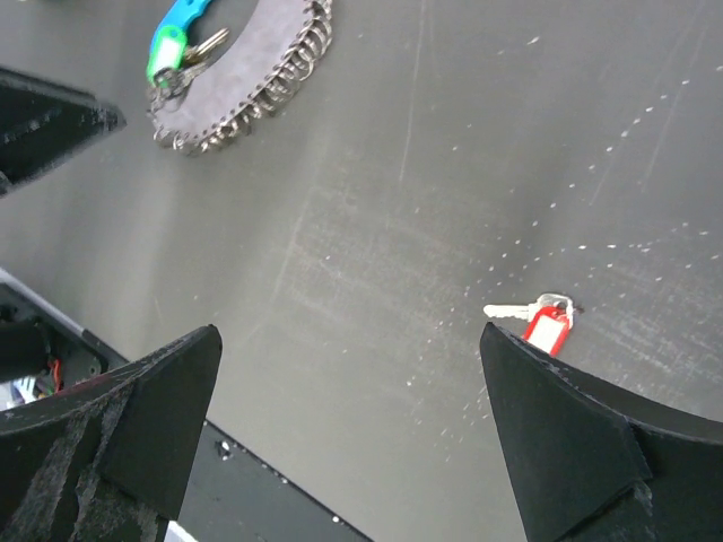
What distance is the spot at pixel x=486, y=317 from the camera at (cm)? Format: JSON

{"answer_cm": 29.5}

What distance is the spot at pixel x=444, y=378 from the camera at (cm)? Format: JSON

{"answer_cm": 31.1}

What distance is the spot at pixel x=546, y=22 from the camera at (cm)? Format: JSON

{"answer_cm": 26.4}

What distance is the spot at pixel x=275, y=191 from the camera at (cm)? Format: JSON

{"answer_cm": 35.4}

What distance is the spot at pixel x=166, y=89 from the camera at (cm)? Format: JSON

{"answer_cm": 36.8}

